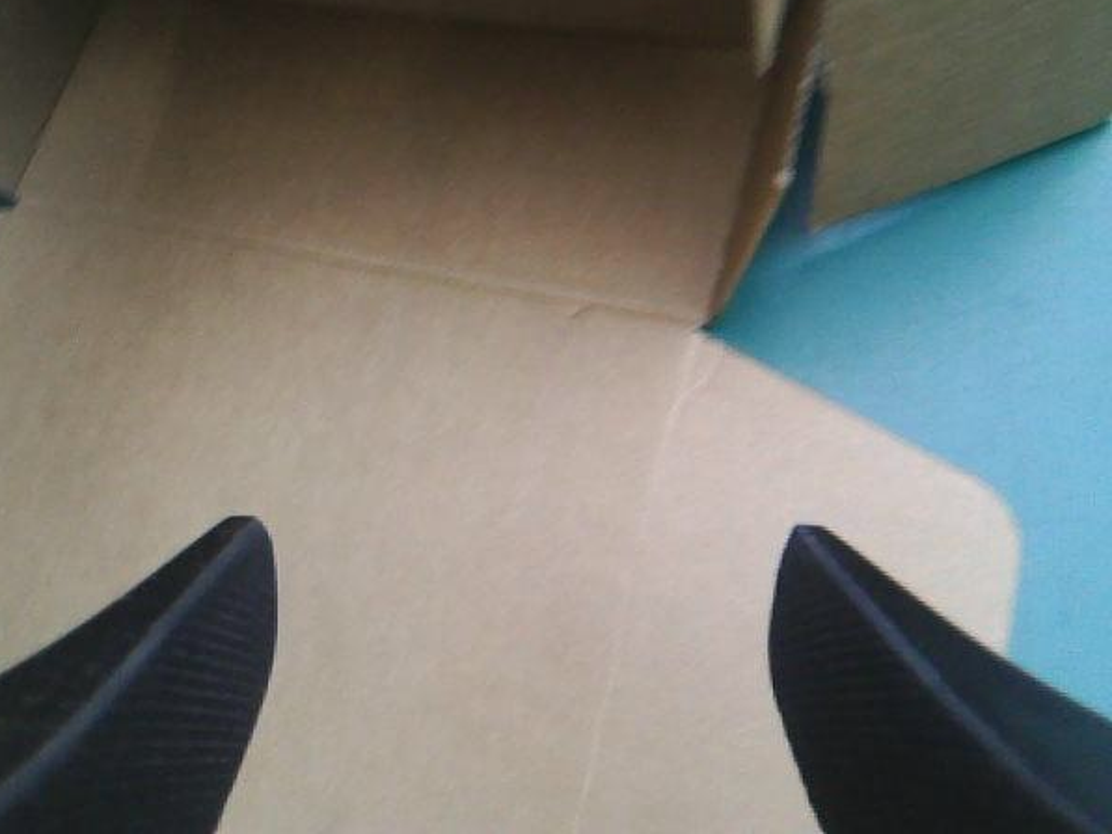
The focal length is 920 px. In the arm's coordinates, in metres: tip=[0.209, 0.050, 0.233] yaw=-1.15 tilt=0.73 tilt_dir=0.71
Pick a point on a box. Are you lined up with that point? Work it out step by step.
Box: at (956, 56)
Going straight down, the gripper lands at: (644, 627)
Gap right in the picture ~ 0.082 m
Gap up in the picture ~ 0.124 m
Picture right, in the arm's axes = (cos(yaw), sin(yaw)) = (cos(-1.15), sin(-1.15)) = (0.408, -0.913)
Picture up, in the arm's axes = (-sin(yaw), cos(yaw)) = (0.913, 0.408)
Move = gap right * picture right + gap up * picture up = 0.082 * (0.408, -0.913) + 0.124 * (0.913, 0.408) = (0.147, -0.024) m
Target = tip + move = (0.209, 0.050) + (0.147, -0.024) = (0.356, 0.026) m
Distance to move = sqrt(0.147**2 + (-0.024)**2) = 0.149 m
Lined up (within 0.02 m)? 0.149 >= 0.02, so no
